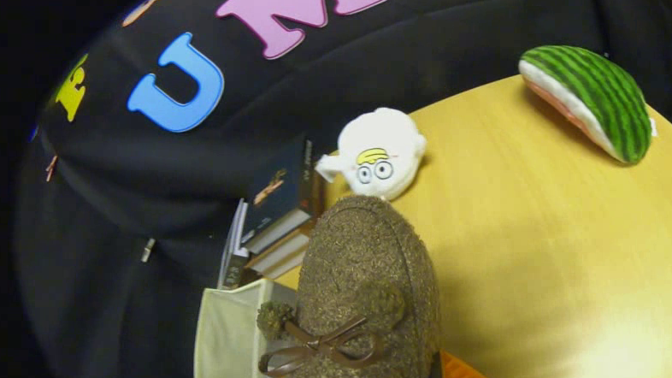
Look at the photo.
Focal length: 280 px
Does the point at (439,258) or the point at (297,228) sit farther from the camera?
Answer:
the point at (297,228)
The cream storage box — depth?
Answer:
approximately 35.7 cm
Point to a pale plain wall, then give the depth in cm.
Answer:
no pale plain wall visible
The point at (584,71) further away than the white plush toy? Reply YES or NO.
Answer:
NO
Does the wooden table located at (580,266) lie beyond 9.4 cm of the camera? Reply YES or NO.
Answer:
YES
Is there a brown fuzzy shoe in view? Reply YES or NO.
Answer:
YES
